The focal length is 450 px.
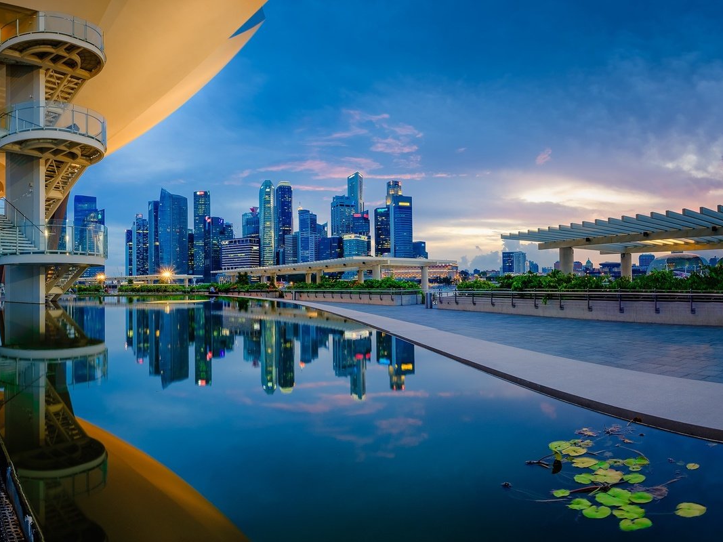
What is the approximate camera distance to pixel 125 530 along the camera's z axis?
330 centimetres

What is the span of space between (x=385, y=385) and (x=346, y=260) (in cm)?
5673

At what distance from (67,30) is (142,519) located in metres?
24.4

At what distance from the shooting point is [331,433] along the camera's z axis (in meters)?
5.38

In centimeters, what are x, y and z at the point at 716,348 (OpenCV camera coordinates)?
(829, 181, 1029)

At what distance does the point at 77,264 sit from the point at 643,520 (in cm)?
2574

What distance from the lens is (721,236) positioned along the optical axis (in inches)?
913

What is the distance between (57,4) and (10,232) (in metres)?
10.7

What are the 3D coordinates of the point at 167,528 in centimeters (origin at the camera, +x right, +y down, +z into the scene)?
(-140, 186, 333)

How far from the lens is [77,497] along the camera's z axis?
3807mm

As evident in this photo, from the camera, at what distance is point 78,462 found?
4.53 m

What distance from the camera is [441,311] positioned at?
2454 cm

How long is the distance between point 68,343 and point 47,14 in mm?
16342

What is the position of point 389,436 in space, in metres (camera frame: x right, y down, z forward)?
(0.33, 1.93, 5.28)

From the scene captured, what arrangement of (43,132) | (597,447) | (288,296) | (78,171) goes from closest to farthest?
(597,447) < (43,132) < (78,171) < (288,296)

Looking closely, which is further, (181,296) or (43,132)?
(181,296)

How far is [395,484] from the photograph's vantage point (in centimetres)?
406

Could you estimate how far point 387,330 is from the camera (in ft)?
51.6

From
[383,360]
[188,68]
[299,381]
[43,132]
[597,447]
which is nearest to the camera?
[597,447]

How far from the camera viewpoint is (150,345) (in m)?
13.1

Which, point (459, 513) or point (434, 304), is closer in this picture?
point (459, 513)

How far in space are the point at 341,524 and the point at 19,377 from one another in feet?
25.5

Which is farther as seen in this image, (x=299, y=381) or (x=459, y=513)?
(x=299, y=381)
